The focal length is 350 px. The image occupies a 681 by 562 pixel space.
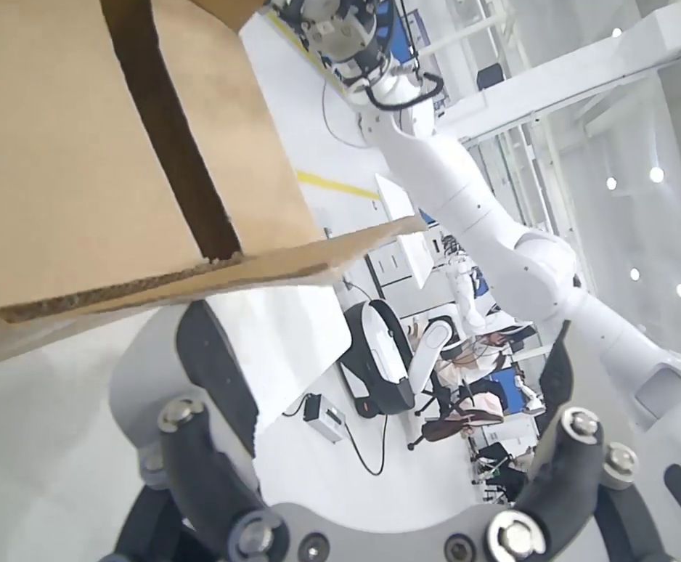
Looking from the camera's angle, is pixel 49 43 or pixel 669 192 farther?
pixel 669 192

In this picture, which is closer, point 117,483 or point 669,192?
point 117,483

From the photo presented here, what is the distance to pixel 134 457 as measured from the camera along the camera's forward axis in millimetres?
298

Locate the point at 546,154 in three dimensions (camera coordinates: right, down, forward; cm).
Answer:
(446.6, -280.1, 718.9)

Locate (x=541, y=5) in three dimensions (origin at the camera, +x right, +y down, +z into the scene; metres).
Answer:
(3.617, -5.092, 5.981)

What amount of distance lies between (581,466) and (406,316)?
3.002 m

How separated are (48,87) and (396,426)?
105.50 inches

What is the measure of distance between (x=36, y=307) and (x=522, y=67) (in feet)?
27.124

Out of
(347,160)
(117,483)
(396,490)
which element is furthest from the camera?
(347,160)

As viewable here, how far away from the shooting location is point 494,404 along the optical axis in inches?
109.88

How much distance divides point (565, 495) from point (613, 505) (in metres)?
0.016

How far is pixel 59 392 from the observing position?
270 millimetres

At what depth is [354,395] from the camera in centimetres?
197.7

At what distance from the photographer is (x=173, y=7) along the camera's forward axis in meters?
0.295

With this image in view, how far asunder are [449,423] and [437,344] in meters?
1.044

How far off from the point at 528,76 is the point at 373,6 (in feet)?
24.134

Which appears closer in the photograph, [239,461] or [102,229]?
[239,461]

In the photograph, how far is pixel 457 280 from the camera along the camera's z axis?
177.2 centimetres

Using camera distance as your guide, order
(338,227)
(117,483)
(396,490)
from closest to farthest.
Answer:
(117,483) < (396,490) < (338,227)

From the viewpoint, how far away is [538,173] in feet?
24.101

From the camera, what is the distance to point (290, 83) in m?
3.192

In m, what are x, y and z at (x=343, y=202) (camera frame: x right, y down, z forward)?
(0.032, -0.761, 3.465)

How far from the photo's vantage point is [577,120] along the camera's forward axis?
6.946 meters
